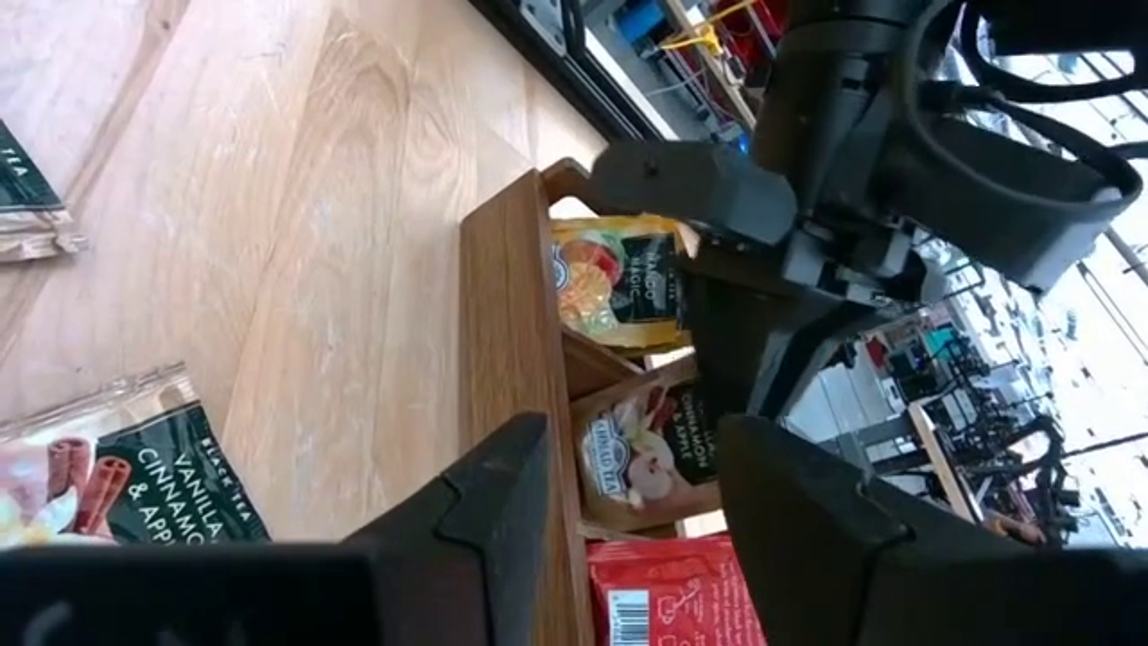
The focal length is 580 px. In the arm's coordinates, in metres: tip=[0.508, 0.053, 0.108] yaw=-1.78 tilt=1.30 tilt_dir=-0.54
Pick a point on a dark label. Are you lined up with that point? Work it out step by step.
Dark label: at (182, 503)
Where the gripper would land if lowered straight down: (316, 575)
Offset right in the image ≈ -0.041 m
Offset up in the image ≈ 0.004 m
Image right, in the arm's axes = (cos(yaw), sin(yaw)) = (cos(-1.78), sin(-1.78)) = (-0.208, -0.978)
Image up, in the arm's axes = (-sin(yaw), cos(yaw)) = (0.978, -0.208)
Move = offset right * image right + offset up * image up = -0.041 * (-0.208, -0.978) + 0.004 * (0.978, -0.208) = (0.012, 0.039) m
Target = tip + move = (0.508, 0.053) + (0.012, 0.039) = (0.520, 0.092) m
Distance to move = sqrt(0.012^2 + 0.039^2) = 0.041 m
Lined up (within 0.02 m)? 0.041 >= 0.02, so no
